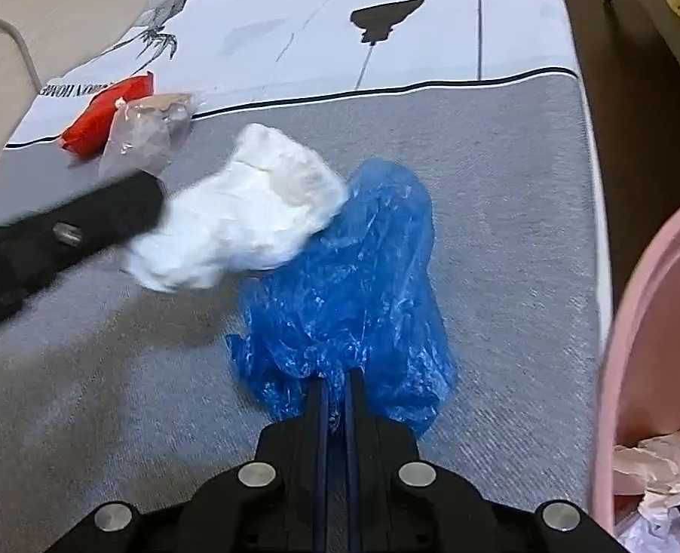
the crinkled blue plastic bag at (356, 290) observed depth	0.133 m
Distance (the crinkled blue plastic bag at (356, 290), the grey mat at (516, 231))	0.062 m
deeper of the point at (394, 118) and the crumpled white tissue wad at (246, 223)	The point at (394, 118)
